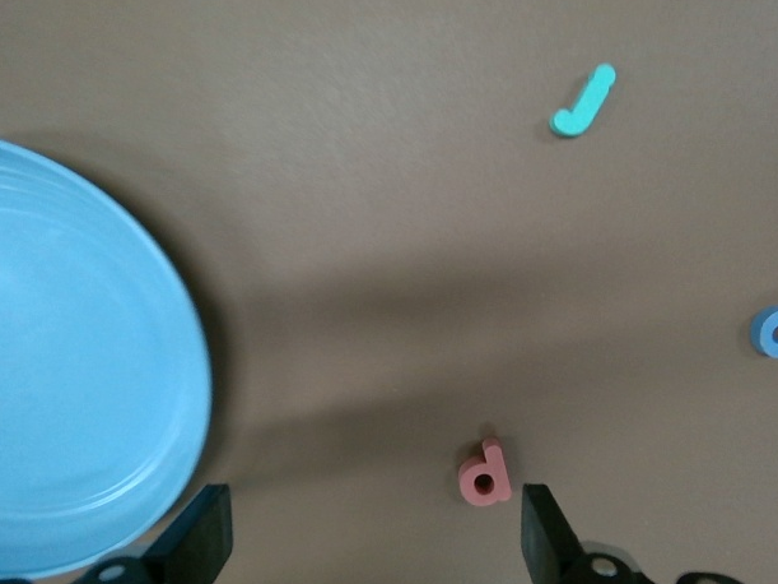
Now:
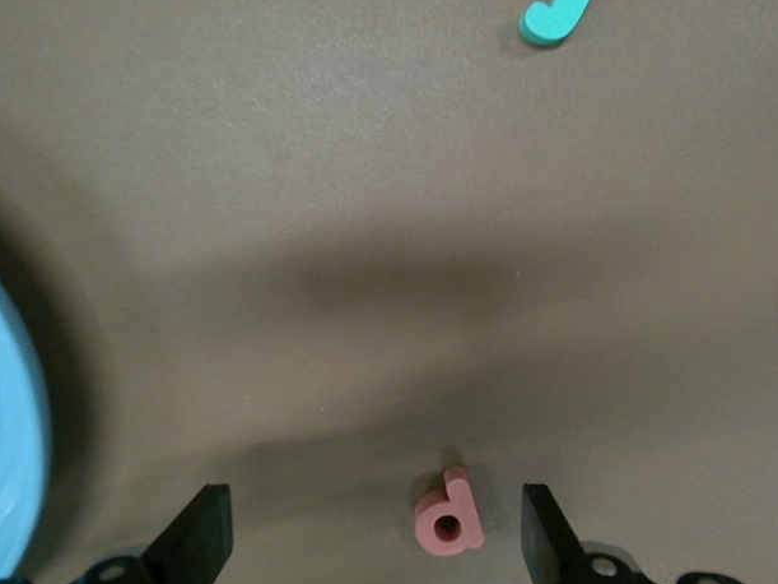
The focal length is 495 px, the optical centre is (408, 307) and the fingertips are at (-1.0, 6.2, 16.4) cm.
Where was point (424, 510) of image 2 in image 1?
[467, 470]
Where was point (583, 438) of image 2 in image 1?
[586, 420]
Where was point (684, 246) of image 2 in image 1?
[664, 278]
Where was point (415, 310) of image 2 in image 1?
[464, 317]
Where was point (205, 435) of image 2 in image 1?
[308, 406]
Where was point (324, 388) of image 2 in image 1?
[395, 373]
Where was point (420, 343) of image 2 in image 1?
[467, 342]
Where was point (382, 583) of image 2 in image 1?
[432, 527]
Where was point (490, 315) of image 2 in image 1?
[519, 323]
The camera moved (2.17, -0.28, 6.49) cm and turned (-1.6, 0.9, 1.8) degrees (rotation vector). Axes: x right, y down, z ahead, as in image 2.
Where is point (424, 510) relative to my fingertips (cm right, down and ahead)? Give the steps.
Same point in image 1: (467, 470)
Lens distortion: small
With the camera's turn undone = (467, 470) rotated by (1.6, -0.9, -1.8) degrees = (463, 453)
Parallax in y = 453 − 510 = -57 px
Pixels from centre = 453 − 307 = 146 px
Depth = (focal length × move down − pixels from centre × move ahead) / parallax = (495 × (-0.28) − 146 × 6.49) / (-57) = (-138.6 − 947.54) / (-57) = -1086.14 / (-57) = 19.1 cm
Right of the camera = (x − centre x) × depth / focal length = (424 − 408) × 19.1 / 495 = 0.6 cm
Down from the camera = (y − centre y) × depth / focal length = (510 − 307) × 19.1 / 495 = 7.8 cm
From the fingertips = (right, down, depth) − fingertips = (0.6, 7.8, 19.1) − (-1.0, 6.2, 16.4) = (1.6, 1.6, 2.7) cm
Between the fingers? no
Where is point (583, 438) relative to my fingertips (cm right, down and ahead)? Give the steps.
Same point in image 1: (586, 420)
Lens distortion: small
With the camera's turn undone = (586, 420) rotated by (1.6, -0.9, -1.8) degrees = (579, 400)
Parallax in y = 400 − 438 = -38 px
Pixels from centre = 400 − 307 = 93 px
Depth = (focal length × move down − pixels from centre × move ahead) / parallax = (495 × (-0.28) − 93 × 6.49) / (-38) = (-138.6 − 603.57) / (-38) = -742.17 / (-38) = 19.5 cm
Right of the camera = (x − centre x) × depth / focal length = (583 − 408) × 19.5 / 495 = 6.9 cm
Down from the camera = (y − centre y) × depth / focal length = (438 − 307) × 19.5 / 495 = 5.2 cm
From the fingertips = (right, down, depth) − fingertips = (6.9, 5.2, 19.5) − (-1.0, 6.2, 16.4) = (7.9, -1.0, 3.1) cm
Between the fingers? no
